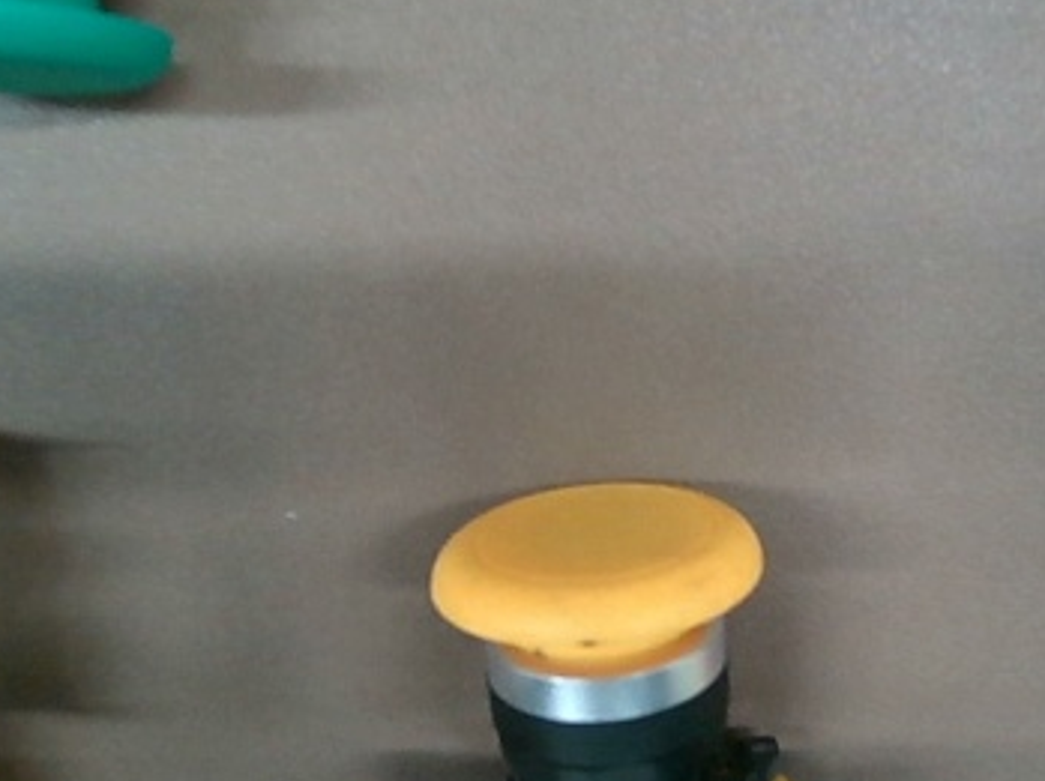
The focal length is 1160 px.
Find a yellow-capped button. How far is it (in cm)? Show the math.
Pixel: (594, 582)
Edge pixels: (432, 579), (759, 579)
Size in pixels = 759 - 432 = 327 px
True size ~ 3.7 cm
Depth = focal length * true size / size in pixels = 1160 * 3.7 / 327 = 13.1 cm
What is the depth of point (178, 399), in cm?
15.3
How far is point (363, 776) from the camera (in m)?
0.16
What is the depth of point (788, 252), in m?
0.15
